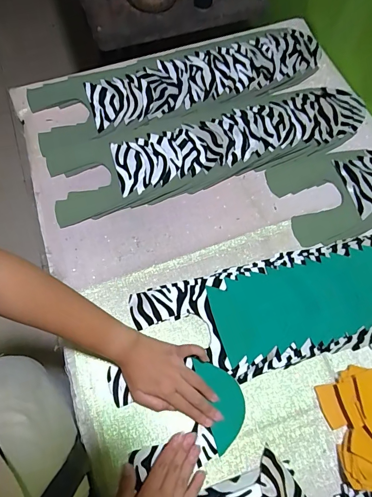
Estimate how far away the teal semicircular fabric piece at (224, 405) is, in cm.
45.5
